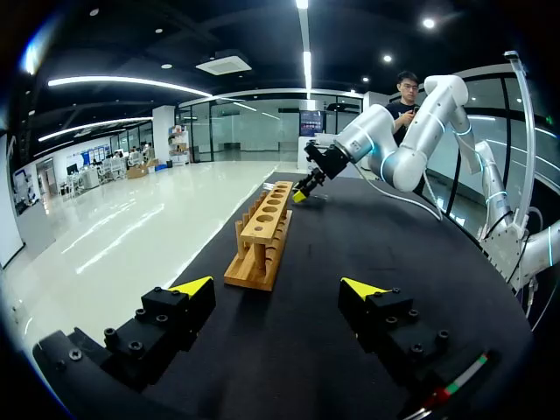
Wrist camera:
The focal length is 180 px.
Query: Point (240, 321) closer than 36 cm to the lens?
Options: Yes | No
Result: Yes
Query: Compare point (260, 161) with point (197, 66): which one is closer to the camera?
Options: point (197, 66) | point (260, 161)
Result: point (197, 66)
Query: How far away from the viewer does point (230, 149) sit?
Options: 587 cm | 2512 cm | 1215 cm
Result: 587 cm
